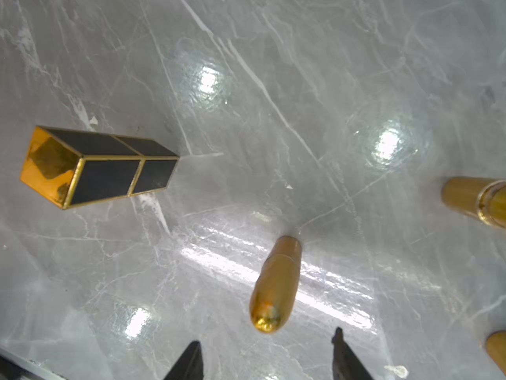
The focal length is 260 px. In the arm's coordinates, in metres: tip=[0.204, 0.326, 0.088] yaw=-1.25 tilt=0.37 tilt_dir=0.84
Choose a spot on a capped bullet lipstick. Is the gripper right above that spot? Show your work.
Capped bullet lipstick: at (274, 284)
Where the gripper would land: (292, 272)
Error right in the image ≈ -0.001 m
Error up in the image ≈ 0.018 m (measured in the arm's xy plane; from this camera angle, the point appears below the landing spot)
Image right, in the arm's axes = (cos(yaw), sin(yaw)) = (cos(-1.25), sin(-1.25)) = (0.315, -0.949)
Image up, in the arm's axes = (-sin(yaw), cos(yaw)) = (0.949, 0.315)
Move = error right × image right + error up × image up = -0.001 × (0.315, -0.949) + 0.018 × (0.949, 0.315) = (0.017, 0.007) m
New position = tip + move = (0.204, 0.326) + (0.017, 0.007) = (0.221, 0.333) m
Distance to move = √(0.017² + 0.007²) = 0.018 m
Lined up (within 0.02 m)? 0.018 < 0.02, so yes
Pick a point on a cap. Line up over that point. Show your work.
Cap: at (103, 176)
Where the gripper would land: (292, 272)
Error right in the image ≈ -0.076 m
Error up in the image ≈ 0.059 m
Image right, in the arm's axes = (cos(yaw), sin(yaw)) = (cos(-1.25), sin(-1.25)) = (0.315, -0.949)
Image up, in the arm's axes = (-sin(yaw), cos(yaw)) = (0.949, 0.315)
Move = error right × image right + error up × image up = -0.076 × (0.315, -0.949) + 0.059 × (0.949, 0.315) = (0.032, 0.091) m
New position = tip + move = (0.204, 0.326) + (0.032, 0.091) = (0.236, 0.417) m
Distance to move = √(0.032² + 0.091²) = 0.096 m
Lined up before moving (within 0.02 m)? 0.096 ≥ 0.02, so no
